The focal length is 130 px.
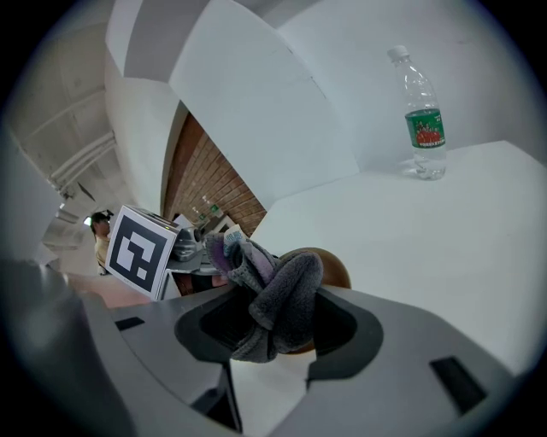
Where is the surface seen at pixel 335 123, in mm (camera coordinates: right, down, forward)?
(138, -226, 248)

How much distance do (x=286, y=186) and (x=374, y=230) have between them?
1.068 feet

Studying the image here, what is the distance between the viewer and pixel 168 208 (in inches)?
74.76

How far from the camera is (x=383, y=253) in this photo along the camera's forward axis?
13.6cm

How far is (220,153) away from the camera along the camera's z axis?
2.319 ft

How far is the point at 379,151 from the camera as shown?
0.797ft

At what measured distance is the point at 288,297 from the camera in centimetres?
8.2

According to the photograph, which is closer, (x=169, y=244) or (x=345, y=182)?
(x=169, y=244)

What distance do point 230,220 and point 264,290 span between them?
1.12m

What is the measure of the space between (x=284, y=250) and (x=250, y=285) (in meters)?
0.18

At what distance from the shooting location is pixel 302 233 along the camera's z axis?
269mm

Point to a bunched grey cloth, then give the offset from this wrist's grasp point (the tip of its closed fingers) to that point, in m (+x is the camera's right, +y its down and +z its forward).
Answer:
(282, 295), offset (0.011, 0.000, -0.025)

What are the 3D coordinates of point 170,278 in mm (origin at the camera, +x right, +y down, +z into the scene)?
(-87, 49, 83)

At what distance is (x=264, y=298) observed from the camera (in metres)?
0.08

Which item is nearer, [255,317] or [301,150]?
[255,317]

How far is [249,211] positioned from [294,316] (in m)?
0.93

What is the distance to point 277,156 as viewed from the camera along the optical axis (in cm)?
38.0

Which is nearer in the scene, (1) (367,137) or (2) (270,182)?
(1) (367,137)

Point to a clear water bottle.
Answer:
(424, 127)

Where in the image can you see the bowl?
(338, 266)
